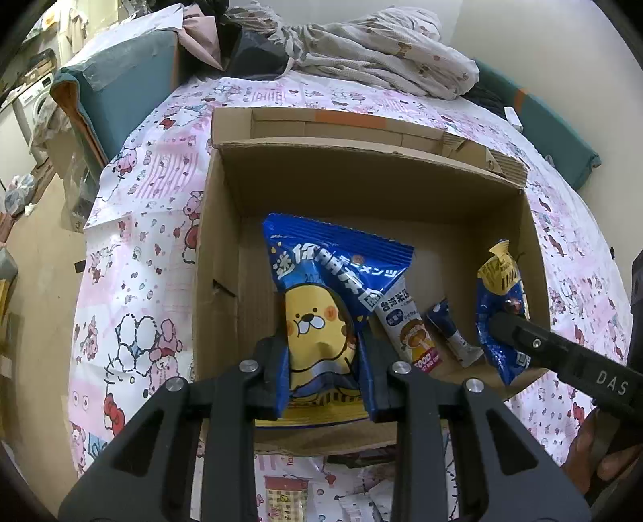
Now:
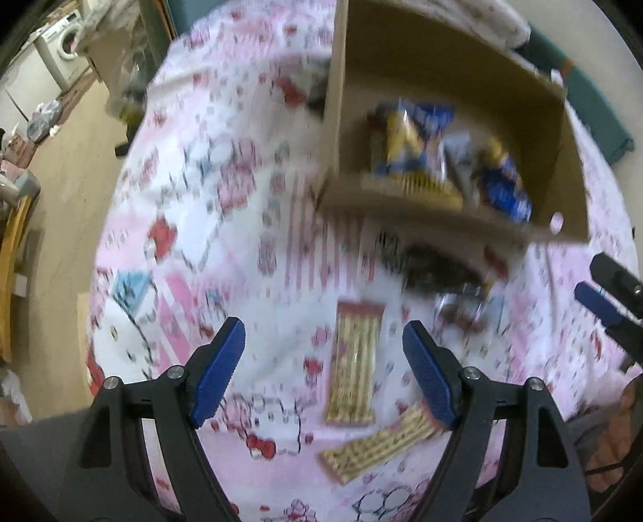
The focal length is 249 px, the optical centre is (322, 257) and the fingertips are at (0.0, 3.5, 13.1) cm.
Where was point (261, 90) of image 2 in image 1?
[176, 249]
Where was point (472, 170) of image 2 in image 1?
[407, 322]
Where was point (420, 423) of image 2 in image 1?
out of view
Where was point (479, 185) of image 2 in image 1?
[413, 339]
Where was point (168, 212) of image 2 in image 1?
[114, 392]
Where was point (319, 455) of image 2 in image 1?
out of view
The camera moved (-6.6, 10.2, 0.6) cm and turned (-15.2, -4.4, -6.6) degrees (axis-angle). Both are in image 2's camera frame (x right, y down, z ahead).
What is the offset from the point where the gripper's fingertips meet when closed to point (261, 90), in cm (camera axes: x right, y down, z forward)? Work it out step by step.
In image 1: (176, 249)
Lens distortion: too large to triangulate
Estimated depth: about 23.3 cm
Right of the camera: about -7.2 cm
Down from the camera: about -19.3 cm
From the fingertips = (right, down, depth) - fingertips = (-7.2, -19.3, 23.3) - (0.0, 3.5, 13.1) = (-7.2, -22.8, 10.2) cm
Would closing now pinch that exact spot? no
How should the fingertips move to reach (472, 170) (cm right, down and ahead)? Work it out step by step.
In image 1: (407, 322)
Lens distortion: too large to triangulate
Estimated depth: about 20.8 cm
Right of the camera: about 15.2 cm
Down from the camera: about -8.8 cm
From the fingertips = (right, down, depth) - fingertips = (15.2, -8.8, 20.8) - (0.0, 3.5, 13.1) = (15.2, -12.3, 7.7) cm
Would closing now pinch that exact spot? no
